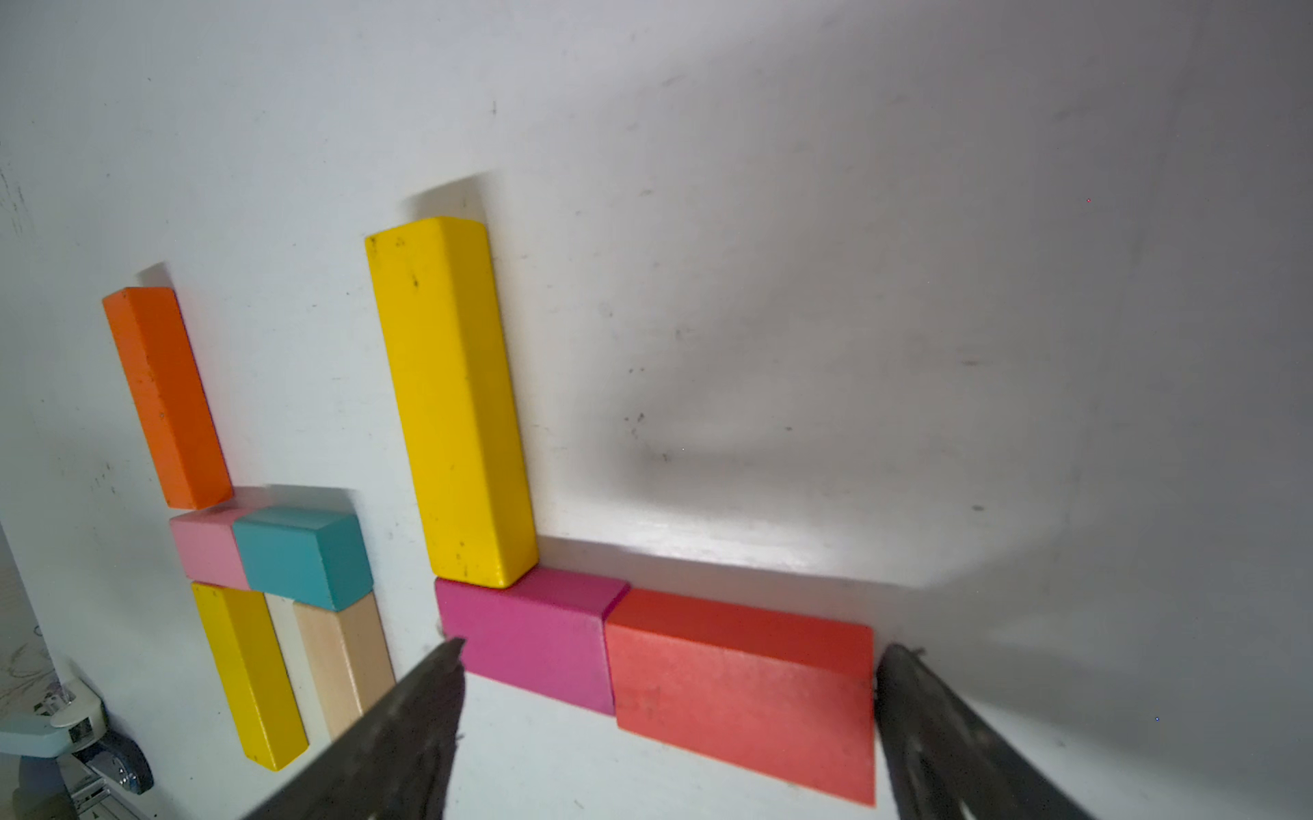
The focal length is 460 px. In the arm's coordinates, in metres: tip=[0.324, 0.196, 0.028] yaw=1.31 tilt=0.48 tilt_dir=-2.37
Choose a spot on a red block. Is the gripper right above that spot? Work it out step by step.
Red block: at (745, 685)
Where the gripper would land: (699, 636)
Offset right in the picture: about 0.011 m
Offset up in the picture: about -0.007 m
Picture right, in the arm's axes = (cos(yaw), sin(yaw)) = (cos(1.31), sin(1.31)) = (0.258, 0.966)
Picture up, in the arm's axes = (-sin(yaw), cos(yaw)) = (-0.966, 0.258)
Move = offset right * picture right + offset up * picture up = 0.011 * (0.258, 0.966) + (-0.007) * (-0.966, 0.258) = (0.010, 0.009) m
New position = tip + move = (0.324, 0.196) + (0.010, 0.009) = (0.334, 0.205) m
Length of the move = sqrt(0.010^2 + 0.009^2) = 0.013 m
Lined up (within 0.02 m)? 0.013 < 0.02, so yes
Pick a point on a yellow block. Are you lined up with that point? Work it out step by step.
Yellow block: at (431, 263)
Where the gripper would land: (699, 636)
Offset right in the picture: about -0.066 m
Offset up in the picture: about 0.078 m
Picture right, in the arm's axes = (cos(yaw), sin(yaw)) = (cos(1.31), sin(1.31)) = (0.258, 0.966)
Picture up, in the arm's axes = (-sin(yaw), cos(yaw)) = (-0.966, 0.258)
Move = offset right * picture right + offset up * picture up = -0.066 * (0.258, 0.966) + 0.078 * (-0.966, 0.258) = (-0.092, -0.044) m
New position = tip + move = (0.324, 0.196) + (-0.092, -0.044) = (0.232, 0.152) m
Length of the move = sqrt((-0.092)^2 + (-0.044)^2) = 0.102 m
Lined up (within 0.02 m)? 0.102 >= 0.02, so no
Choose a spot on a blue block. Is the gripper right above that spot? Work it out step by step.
Blue block: at (303, 548)
Where the gripper would land: (699, 636)
Offset right in the picture: about -0.146 m
Offset up in the picture: about -0.011 m (measured parallel to the ground, though from here the point appears above the landing spot)
Picture right, in the arm's axes = (cos(yaw), sin(yaw)) = (cos(1.31), sin(1.31)) = (0.258, 0.966)
Picture up, in the arm's axes = (-sin(yaw), cos(yaw)) = (-0.966, 0.258)
Move = offset right * picture right + offset up * picture up = -0.146 * (0.258, 0.966) + (-0.011) * (-0.966, 0.258) = (-0.027, -0.144) m
New position = tip + move = (0.324, 0.196) + (-0.027, -0.144) = (0.297, 0.052) m
Length of the move = sqrt((-0.027)^2 + (-0.144)^2) = 0.147 m
Lined up (within 0.02 m)? 0.147 >= 0.02, so no
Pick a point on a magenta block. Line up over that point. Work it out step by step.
Magenta block: at (531, 627)
Where the gripper would land: (699, 636)
Offset right in the picture: about -0.047 m
Offset up in the picture: about -0.010 m
Picture right, in the arm's axes = (cos(yaw), sin(yaw)) = (cos(1.31), sin(1.31)) = (0.258, 0.966)
Picture up, in the arm's axes = (-sin(yaw), cos(yaw)) = (-0.966, 0.258)
Move = offset right * picture right + offset up * picture up = -0.047 * (0.258, 0.966) + (-0.010) * (-0.966, 0.258) = (-0.002, -0.048) m
New position = tip + move = (0.324, 0.196) + (-0.002, -0.048) = (0.322, 0.148) m
Length of the move = sqrt((-0.002)^2 + (-0.048)^2) = 0.048 m
Lined up already (within 0.02 m)? 0.048 >= 0.02, so no
